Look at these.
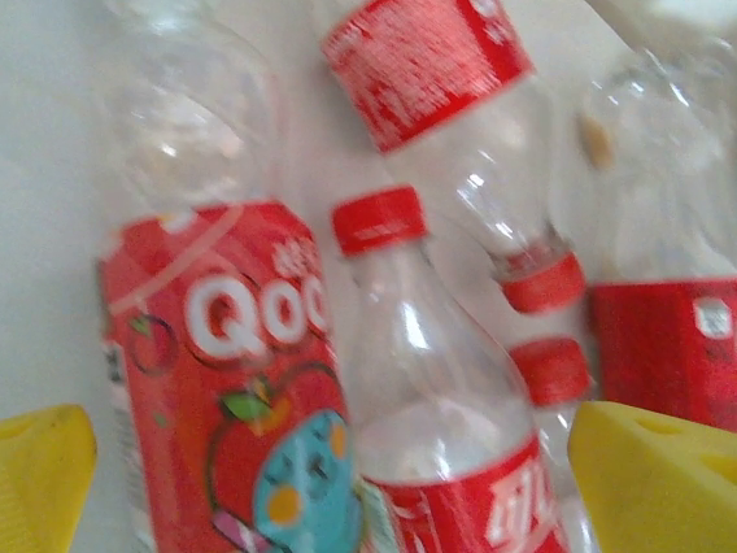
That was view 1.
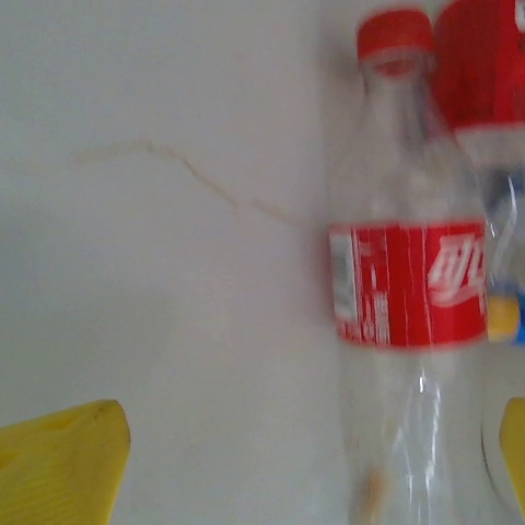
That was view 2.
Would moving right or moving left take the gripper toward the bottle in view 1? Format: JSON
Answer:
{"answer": "left"}
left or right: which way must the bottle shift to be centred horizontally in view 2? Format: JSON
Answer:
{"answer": "left"}
